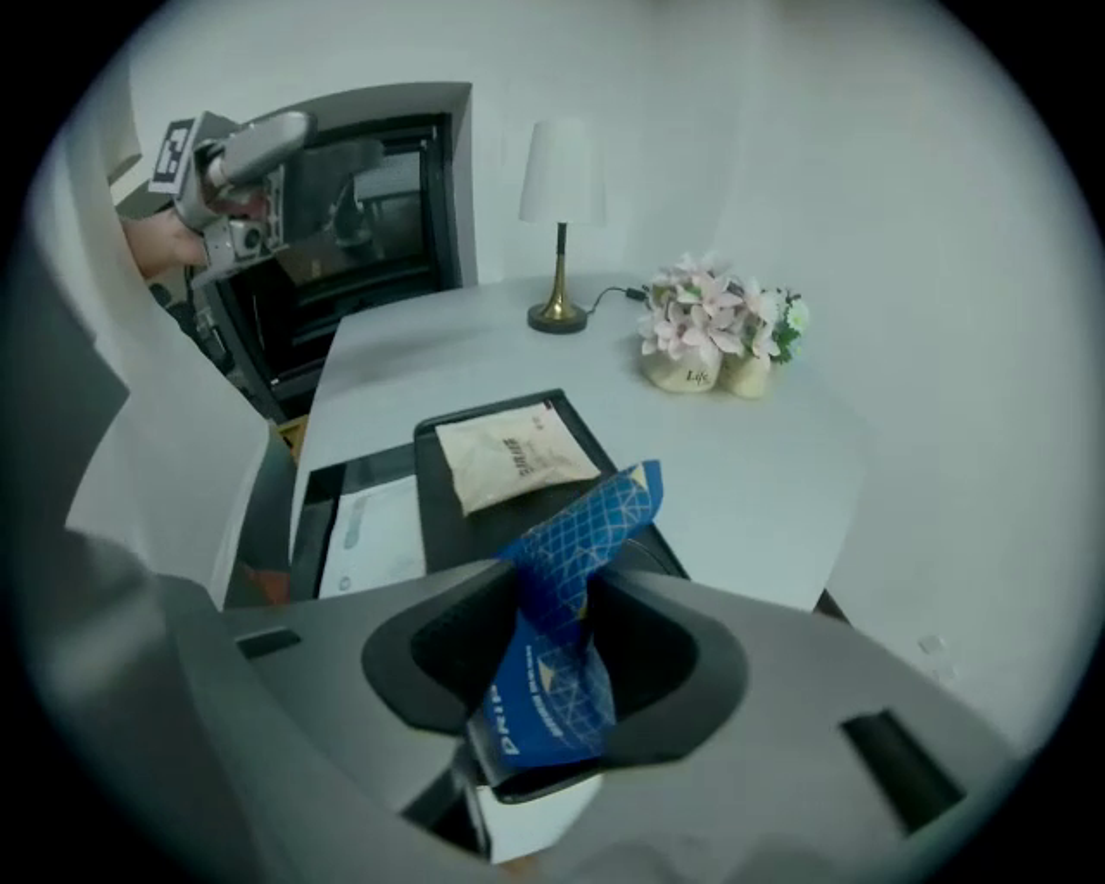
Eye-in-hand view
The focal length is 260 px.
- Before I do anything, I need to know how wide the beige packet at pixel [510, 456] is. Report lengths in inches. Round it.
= 4
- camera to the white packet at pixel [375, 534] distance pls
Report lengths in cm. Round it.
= 18
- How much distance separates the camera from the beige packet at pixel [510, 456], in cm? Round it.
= 18
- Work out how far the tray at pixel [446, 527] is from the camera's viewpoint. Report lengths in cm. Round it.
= 15
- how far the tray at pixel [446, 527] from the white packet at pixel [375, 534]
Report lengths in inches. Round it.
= 3
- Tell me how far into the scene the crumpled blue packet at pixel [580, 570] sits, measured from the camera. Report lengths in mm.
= 92
